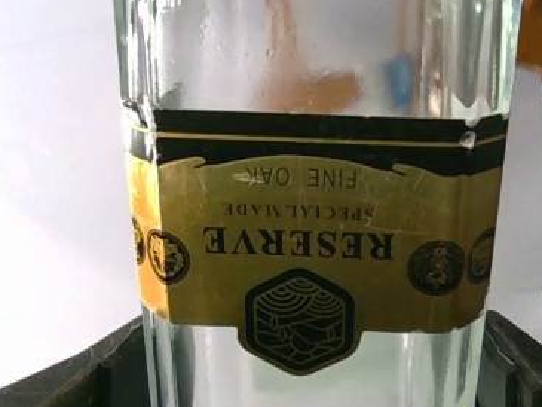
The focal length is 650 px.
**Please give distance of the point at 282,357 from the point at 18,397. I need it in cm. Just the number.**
3.9

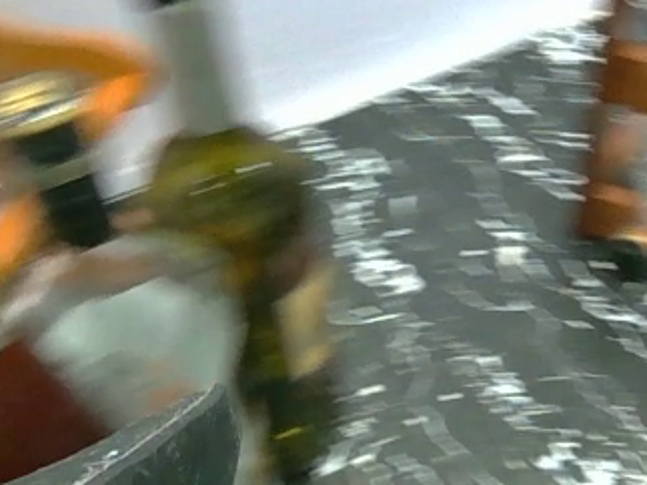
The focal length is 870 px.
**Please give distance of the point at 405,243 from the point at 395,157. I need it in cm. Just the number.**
9.8

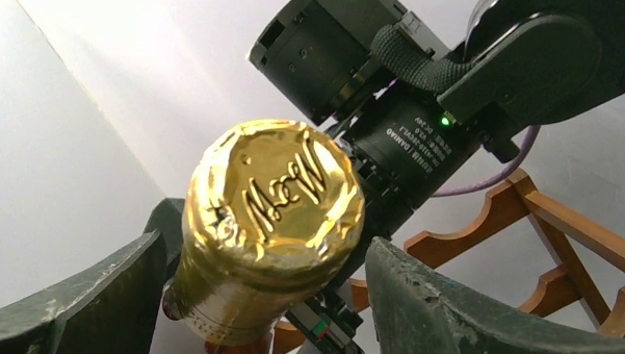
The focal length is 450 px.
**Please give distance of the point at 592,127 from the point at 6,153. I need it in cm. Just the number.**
74.4

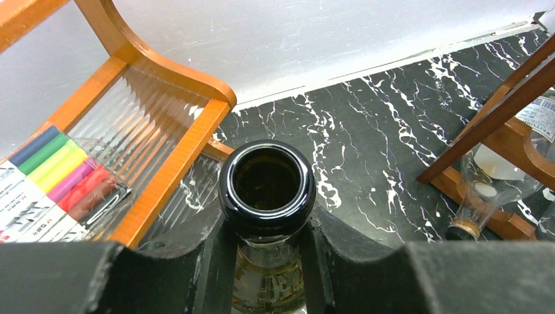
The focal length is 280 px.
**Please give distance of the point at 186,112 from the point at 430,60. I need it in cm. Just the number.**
46.4

